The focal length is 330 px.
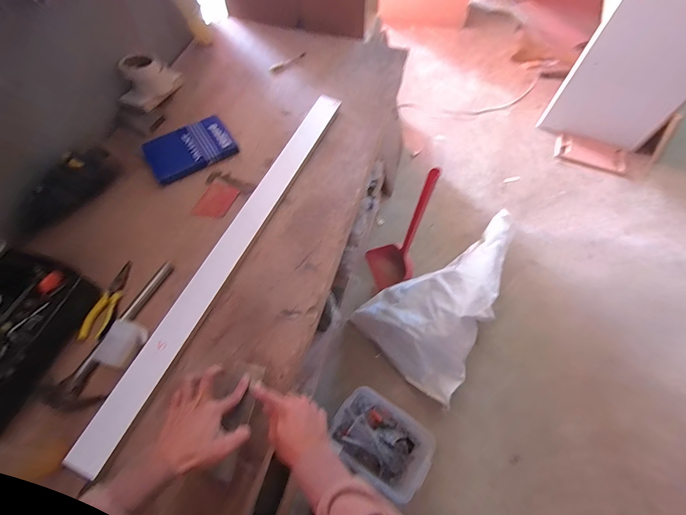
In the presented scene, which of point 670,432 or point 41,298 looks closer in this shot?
point 41,298

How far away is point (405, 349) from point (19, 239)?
4.006 feet

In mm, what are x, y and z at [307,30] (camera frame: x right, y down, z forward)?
(-125, -816, 1189)

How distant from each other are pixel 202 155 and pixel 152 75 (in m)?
0.298

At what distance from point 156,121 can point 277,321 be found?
69.7cm

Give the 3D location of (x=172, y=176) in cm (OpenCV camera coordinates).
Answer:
(-43.7, -20.8, 84.7)

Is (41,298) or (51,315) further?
(41,298)

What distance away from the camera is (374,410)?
1248 millimetres

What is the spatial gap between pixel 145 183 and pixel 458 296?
1.059 metres

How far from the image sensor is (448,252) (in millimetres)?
1816

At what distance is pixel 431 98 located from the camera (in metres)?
2.245

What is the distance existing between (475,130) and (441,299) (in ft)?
4.569

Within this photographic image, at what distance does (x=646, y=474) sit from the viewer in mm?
1280

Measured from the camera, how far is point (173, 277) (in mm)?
736

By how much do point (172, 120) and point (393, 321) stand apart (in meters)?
1.036

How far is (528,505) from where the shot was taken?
4.163 ft

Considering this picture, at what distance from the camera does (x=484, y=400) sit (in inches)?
56.58

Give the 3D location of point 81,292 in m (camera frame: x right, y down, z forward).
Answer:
(-0.515, 0.068, 0.652)

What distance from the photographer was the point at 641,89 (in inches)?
71.11

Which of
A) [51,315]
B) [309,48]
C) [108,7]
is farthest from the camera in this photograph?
[309,48]

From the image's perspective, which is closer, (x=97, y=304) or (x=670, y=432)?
(x=97, y=304)

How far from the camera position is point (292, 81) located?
3.377 feet

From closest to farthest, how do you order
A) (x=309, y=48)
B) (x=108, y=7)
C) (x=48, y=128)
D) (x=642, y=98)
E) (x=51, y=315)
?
(x=51, y=315)
(x=108, y=7)
(x=48, y=128)
(x=309, y=48)
(x=642, y=98)
